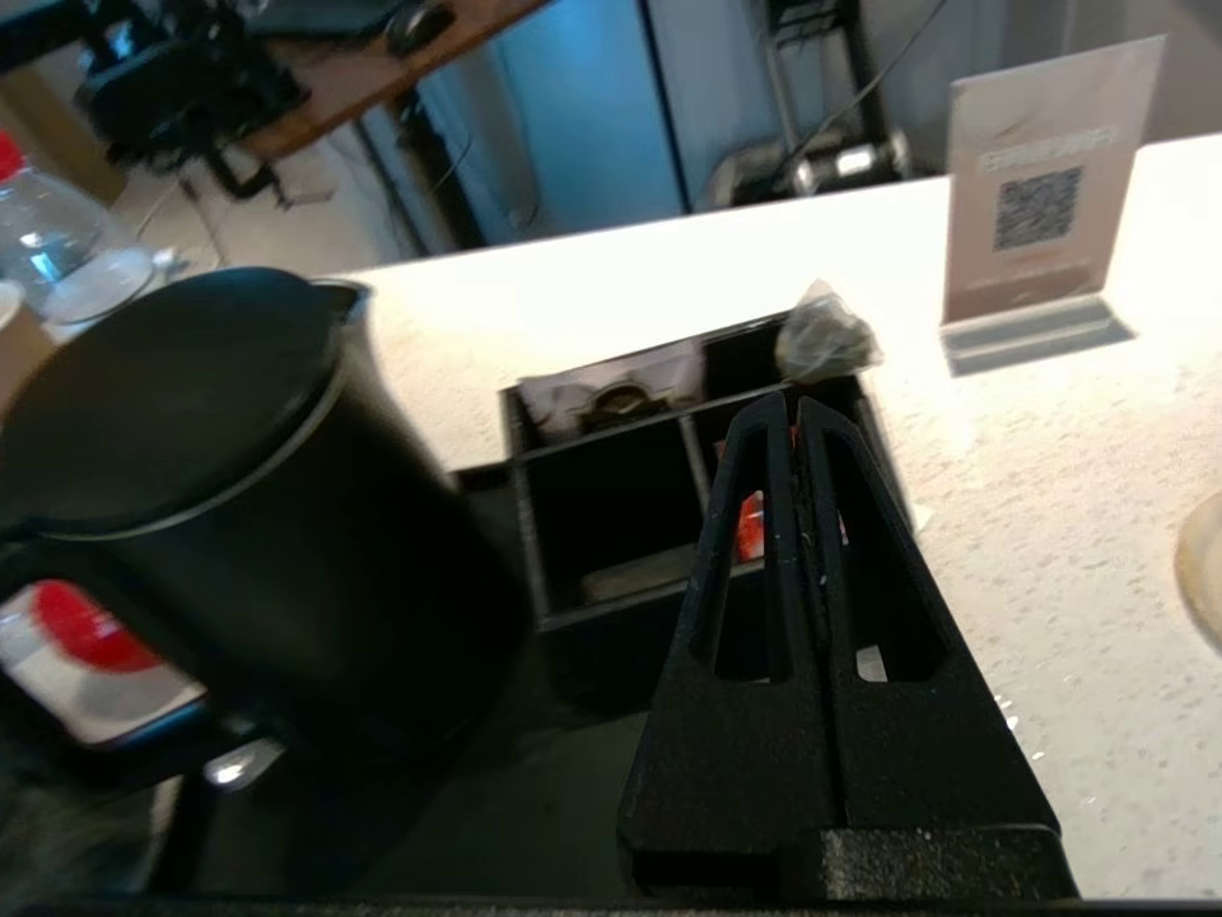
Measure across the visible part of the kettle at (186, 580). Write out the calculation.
True span ≈ 17.3 cm
Opposite edges: (65, 348), (267, 736)
Apparent span = sqrt((267 - 65)^2 + (736 - 348)^2) = 437 px
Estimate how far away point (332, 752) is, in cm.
36.9
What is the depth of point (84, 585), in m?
0.275
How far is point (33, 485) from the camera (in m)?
0.267
